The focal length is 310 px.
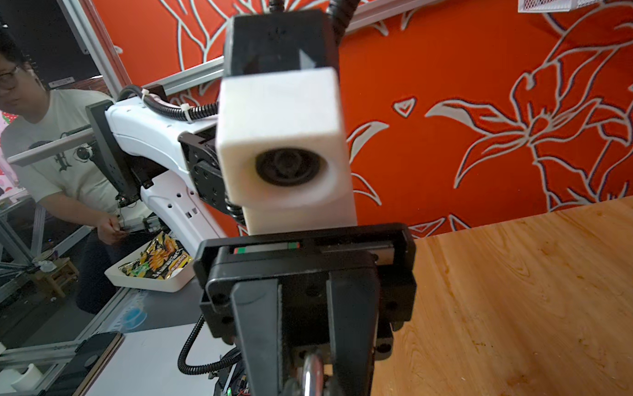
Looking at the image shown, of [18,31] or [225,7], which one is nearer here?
[225,7]

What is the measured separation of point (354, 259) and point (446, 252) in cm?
54.1

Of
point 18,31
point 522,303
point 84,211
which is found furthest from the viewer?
point 84,211

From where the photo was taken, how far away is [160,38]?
0.610 metres

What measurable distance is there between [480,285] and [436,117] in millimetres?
310

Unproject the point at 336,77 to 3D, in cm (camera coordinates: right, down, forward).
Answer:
(0.5, -2.8, 8.0)

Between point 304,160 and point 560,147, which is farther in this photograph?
point 560,147

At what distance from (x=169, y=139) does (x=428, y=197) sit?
0.555 metres

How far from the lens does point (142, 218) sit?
1.250 m

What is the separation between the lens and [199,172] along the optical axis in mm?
263

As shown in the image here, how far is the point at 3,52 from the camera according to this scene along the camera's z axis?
0.872 m

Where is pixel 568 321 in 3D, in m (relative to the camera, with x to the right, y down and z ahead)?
(0.349, 0.161, 0.424)

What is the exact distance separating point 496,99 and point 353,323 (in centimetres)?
63.0

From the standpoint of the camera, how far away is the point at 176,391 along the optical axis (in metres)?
0.496

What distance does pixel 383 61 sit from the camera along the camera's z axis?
0.594 m

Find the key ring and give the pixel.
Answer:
(313, 383)

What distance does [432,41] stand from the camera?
576 mm

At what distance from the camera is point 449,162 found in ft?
2.167
